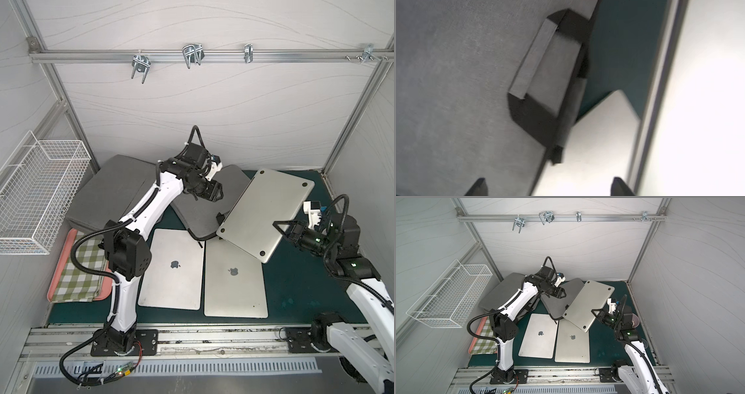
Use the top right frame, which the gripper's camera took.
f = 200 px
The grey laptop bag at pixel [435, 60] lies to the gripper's left.
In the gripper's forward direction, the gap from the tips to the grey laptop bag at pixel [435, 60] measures 0.156 meters.
